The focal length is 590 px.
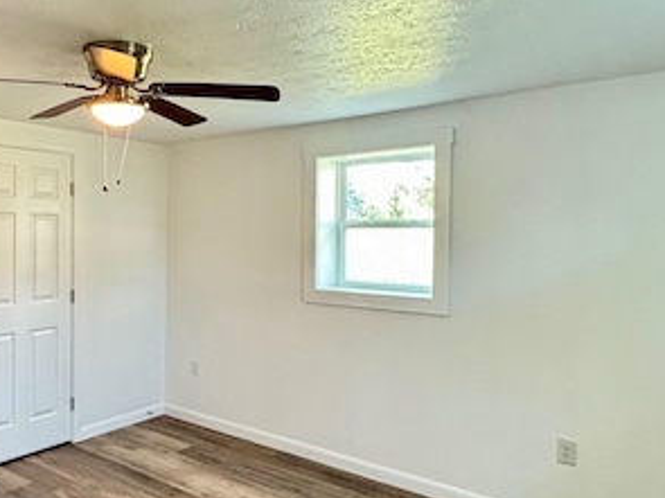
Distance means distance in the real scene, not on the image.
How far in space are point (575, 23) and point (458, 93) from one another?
1.00 metres

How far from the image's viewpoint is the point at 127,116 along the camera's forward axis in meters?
2.09

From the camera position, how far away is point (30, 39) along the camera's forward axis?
198 centimetres

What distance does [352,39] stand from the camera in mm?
2235

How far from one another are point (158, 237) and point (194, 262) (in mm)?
378

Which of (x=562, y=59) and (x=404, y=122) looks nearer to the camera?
(x=562, y=59)

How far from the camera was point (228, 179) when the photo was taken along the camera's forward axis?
14.0 ft

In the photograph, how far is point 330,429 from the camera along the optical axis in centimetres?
390

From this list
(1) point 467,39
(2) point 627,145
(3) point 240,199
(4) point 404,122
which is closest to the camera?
(1) point 467,39

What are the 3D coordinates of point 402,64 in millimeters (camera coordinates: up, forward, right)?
(797, 2595, 265)

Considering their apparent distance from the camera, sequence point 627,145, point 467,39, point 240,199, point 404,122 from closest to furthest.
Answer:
point 467,39 → point 627,145 → point 404,122 → point 240,199

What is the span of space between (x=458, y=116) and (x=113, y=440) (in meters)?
3.14

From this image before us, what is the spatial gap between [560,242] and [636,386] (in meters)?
0.73

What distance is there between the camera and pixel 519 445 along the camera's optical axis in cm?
331

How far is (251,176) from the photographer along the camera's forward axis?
13.7 feet

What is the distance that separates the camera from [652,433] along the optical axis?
303cm

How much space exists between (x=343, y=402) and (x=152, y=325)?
1695mm

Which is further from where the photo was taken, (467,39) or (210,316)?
(210,316)

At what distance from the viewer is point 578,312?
317 cm

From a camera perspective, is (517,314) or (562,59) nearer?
(562,59)

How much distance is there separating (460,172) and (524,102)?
47cm

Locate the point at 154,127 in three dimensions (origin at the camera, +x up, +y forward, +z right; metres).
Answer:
(0.83, 3.79, -1.23)

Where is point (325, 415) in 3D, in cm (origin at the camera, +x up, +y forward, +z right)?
(-108, 392, -9)
